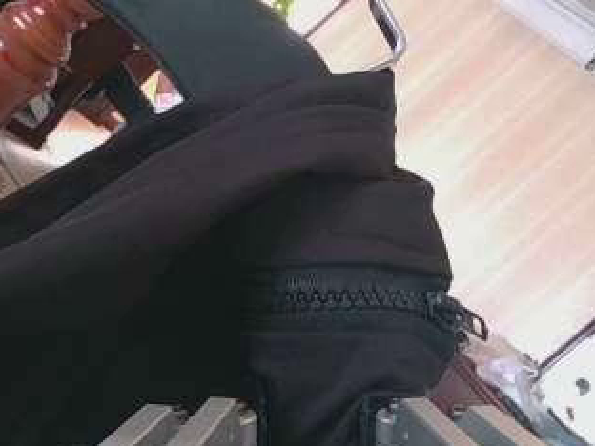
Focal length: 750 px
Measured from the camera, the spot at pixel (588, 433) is 9.4 feet away.
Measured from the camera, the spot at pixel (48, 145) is 12.5 feet away.
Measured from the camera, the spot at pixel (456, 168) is 12.7 feet away.
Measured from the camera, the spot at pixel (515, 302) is 11.5 feet away.
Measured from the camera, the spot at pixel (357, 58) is 14.2 feet away.
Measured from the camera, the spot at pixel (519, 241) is 11.8 feet away.
